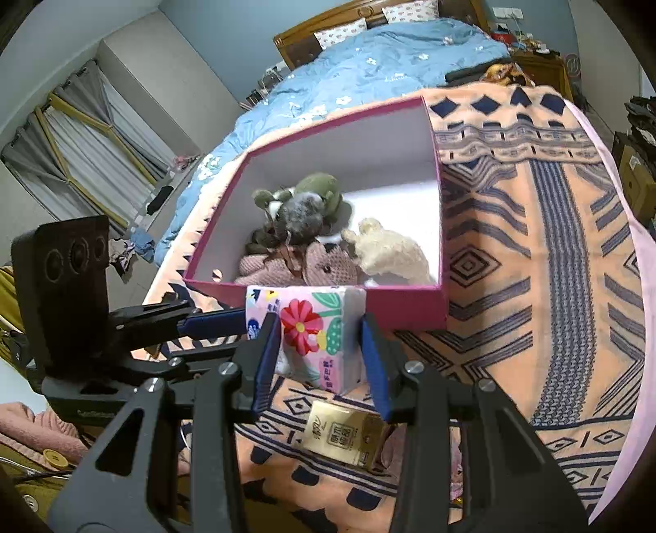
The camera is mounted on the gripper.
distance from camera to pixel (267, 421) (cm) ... 24
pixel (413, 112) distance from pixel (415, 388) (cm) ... 30
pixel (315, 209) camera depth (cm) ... 27
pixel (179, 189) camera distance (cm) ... 210
